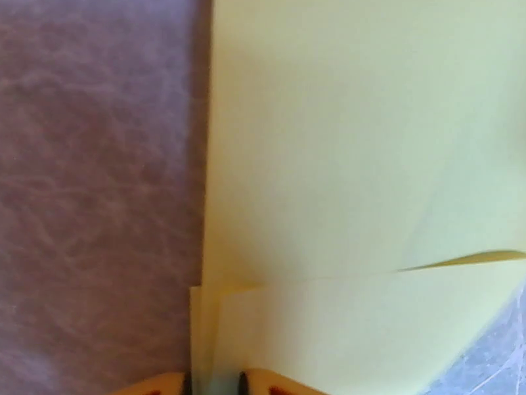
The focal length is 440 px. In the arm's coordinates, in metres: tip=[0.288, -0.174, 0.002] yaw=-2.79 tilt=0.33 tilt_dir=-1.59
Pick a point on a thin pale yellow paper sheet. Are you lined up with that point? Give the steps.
Thin pale yellow paper sheet: pixel (373, 70)
Going straight down, the gripper lands at: (177, 364)
Offset right in the image ~ 0.039 m
Offset up in the image ~ 0.065 m
Image right, in the arm's axes = (cos(yaw), sin(yaw)) = (cos(-2.79), sin(-2.79)) = (-0.939, -0.344)
Image up, in the arm's axes = (-sin(yaw), cos(yaw)) = (0.344, -0.939)
Move = offset right * image right + offset up * image up = 0.039 * (-0.939, -0.344) + 0.065 * (0.344, -0.939) = (-0.014, -0.074) m
New position = tip + move = (0.288, -0.174) + (-0.014, -0.074) = (0.274, -0.248) m
Distance to move = sqrt((-0.014)**2 + (-0.074)**2) = 0.075 m
Lined up (within 0.02 m)? 0.075 >= 0.02, so no
